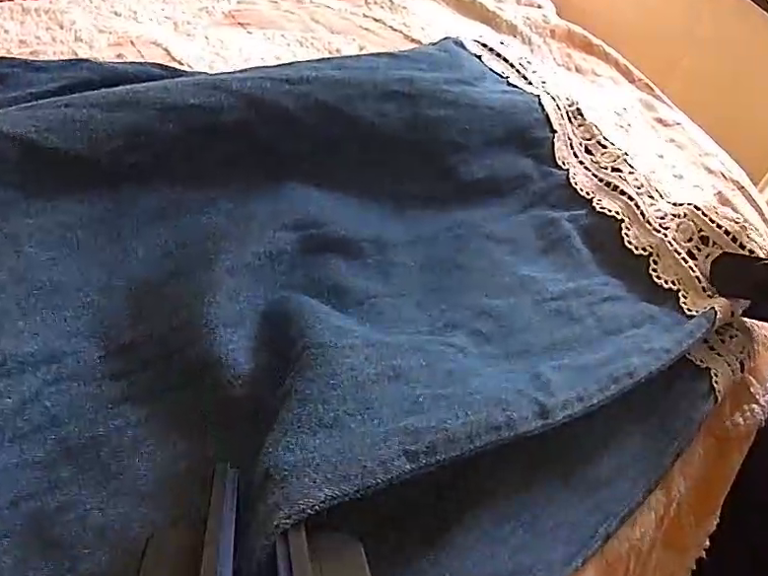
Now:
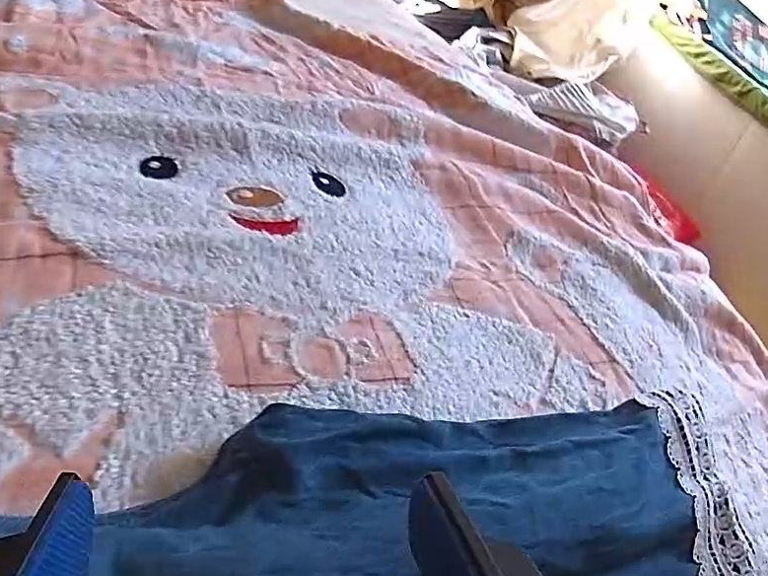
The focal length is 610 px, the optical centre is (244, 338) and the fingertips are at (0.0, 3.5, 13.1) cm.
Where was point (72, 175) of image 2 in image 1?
out of view
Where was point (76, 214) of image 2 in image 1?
out of view
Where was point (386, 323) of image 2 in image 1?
[151, 42]
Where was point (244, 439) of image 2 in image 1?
out of view
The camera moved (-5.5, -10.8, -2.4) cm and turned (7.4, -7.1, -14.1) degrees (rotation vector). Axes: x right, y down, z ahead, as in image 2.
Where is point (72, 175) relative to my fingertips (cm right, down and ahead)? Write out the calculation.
Match in image 1: out of view, so can't triangulate
Depth: about 32.3 cm
Right of the camera: about -9.6 cm
Down from the camera: about -9.2 cm
From the fingertips = (right, down, depth) - fingertips = (-9.6, -9.2, 32.3) - (0.0, 3.5, 13.1) = (-9.6, -12.7, 19.2) cm
Between the fingers? no
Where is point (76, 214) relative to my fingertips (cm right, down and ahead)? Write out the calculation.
Match in image 1: out of view, so can't triangulate
Depth: about 30.7 cm
Right of the camera: about -8.8 cm
Down from the camera: about -6.5 cm
From the fingertips = (right, down, depth) - fingertips = (-8.8, -6.5, 30.7) - (0.0, 3.5, 13.1) = (-8.8, -10.0, 17.6) cm
Between the fingers? no
